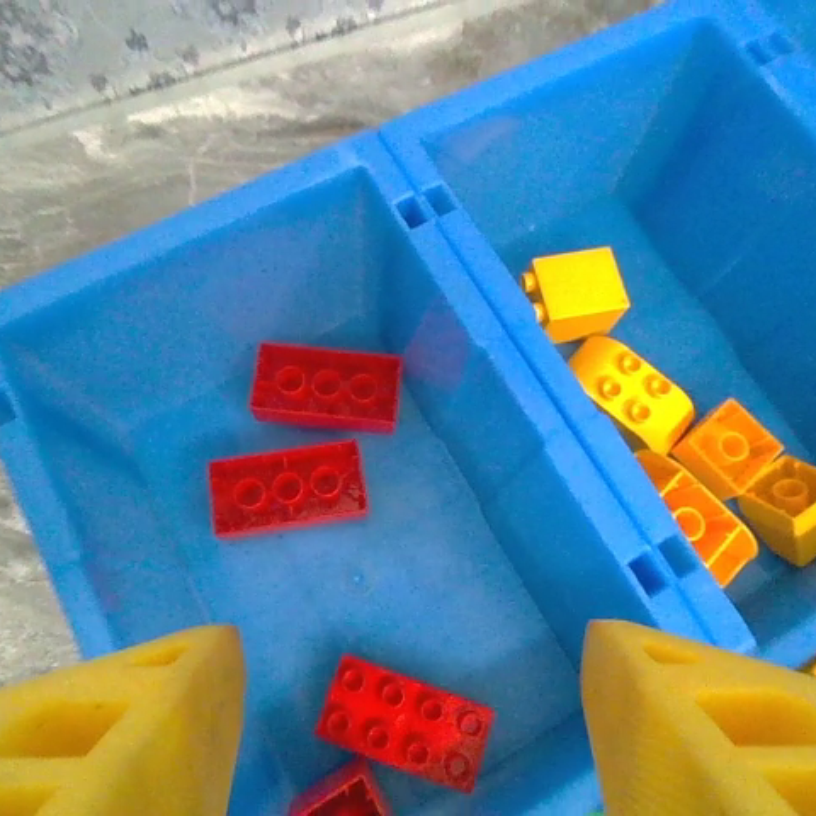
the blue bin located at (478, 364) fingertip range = 13.8 cm.
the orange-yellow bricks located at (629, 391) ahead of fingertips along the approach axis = 20.9 cm.
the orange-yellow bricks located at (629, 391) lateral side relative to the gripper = Right.
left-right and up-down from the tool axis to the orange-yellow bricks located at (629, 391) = Right 10.0 cm; down 5.2 cm.
